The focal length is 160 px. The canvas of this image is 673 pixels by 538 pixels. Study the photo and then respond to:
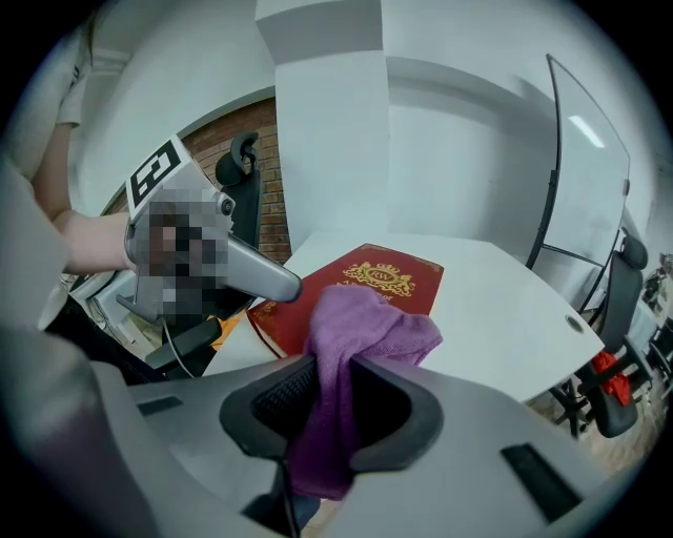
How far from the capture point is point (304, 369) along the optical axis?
8.4 centimetres

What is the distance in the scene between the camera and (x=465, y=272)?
33.8 cm

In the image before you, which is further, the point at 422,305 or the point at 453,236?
the point at 453,236

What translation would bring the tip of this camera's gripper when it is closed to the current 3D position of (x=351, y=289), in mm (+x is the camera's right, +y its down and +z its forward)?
(20, -39, 31)

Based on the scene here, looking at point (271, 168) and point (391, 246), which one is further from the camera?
point (271, 168)

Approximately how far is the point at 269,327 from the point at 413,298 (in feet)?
0.556

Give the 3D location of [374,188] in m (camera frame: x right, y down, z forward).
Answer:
(0.140, -0.312, 0.535)

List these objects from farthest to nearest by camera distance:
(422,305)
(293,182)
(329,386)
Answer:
(293,182) → (422,305) → (329,386)

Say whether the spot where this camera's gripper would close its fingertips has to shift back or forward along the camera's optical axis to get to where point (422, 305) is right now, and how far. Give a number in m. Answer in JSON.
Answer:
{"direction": "forward", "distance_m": 0.068}

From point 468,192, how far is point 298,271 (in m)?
0.875

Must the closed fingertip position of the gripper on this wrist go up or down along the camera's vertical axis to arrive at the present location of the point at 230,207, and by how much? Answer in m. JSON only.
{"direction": "up", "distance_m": 0.122}

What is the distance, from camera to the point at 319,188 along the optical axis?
0.561m

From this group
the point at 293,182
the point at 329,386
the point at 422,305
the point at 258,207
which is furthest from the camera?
the point at 293,182

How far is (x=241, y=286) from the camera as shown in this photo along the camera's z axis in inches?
3.96

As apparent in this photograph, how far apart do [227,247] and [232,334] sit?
168 millimetres

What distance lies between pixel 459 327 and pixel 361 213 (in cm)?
50.9

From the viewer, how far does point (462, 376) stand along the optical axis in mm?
138

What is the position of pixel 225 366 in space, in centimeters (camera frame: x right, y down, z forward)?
(-13.6, 11.4, 15.5)

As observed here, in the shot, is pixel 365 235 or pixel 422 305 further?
pixel 365 235

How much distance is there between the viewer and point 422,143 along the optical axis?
540 mm

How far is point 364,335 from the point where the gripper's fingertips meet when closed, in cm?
2.8

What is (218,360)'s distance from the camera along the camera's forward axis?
159mm

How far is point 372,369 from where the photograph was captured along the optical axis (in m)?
0.078

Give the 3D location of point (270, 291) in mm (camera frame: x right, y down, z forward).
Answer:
(-48, 13, 111)

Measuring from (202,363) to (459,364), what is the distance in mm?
539

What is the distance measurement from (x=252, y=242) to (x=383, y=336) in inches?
16.67

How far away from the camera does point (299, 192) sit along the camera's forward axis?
578 millimetres
